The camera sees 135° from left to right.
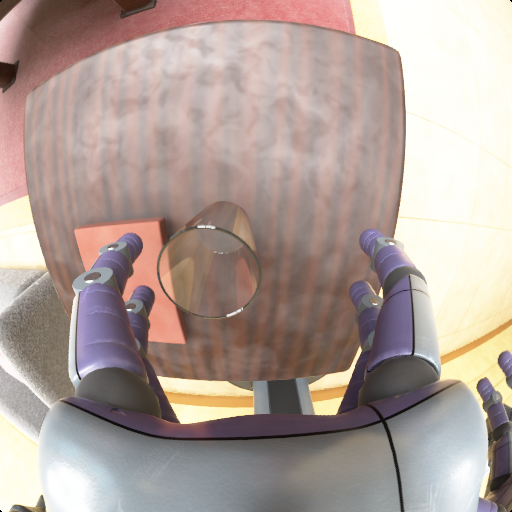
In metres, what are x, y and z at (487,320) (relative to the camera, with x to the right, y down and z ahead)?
(2.604, 0.725, 1.355)

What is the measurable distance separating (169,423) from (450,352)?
2645mm

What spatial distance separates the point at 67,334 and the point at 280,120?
130.6 cm

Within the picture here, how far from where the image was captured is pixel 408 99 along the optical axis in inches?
24.45

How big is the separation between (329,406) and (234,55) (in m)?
1.785

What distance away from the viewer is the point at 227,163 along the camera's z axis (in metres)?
0.209

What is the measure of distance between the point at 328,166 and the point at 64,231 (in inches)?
14.16

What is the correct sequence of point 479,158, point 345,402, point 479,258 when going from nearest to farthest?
point 345,402 < point 479,158 < point 479,258

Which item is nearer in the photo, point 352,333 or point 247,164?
point 247,164

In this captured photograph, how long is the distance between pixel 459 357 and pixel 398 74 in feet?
8.448

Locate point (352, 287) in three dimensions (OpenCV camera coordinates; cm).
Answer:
(7.7, 2.5, 16.1)

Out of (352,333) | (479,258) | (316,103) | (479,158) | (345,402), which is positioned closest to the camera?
(345,402)

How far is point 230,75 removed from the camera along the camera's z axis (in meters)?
0.168

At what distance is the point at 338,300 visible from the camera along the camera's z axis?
0.942 feet

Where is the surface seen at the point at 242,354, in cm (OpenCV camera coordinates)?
(-2.2, 15.9, 32.5)

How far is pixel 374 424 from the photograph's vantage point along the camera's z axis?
0.025 meters

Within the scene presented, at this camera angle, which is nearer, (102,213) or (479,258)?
(102,213)

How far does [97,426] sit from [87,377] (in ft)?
0.059

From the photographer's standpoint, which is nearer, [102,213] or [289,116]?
[289,116]

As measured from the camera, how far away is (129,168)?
202 millimetres

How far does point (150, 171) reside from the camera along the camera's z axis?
0.206 m

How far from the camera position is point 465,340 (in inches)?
56.04

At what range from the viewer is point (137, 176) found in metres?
0.207
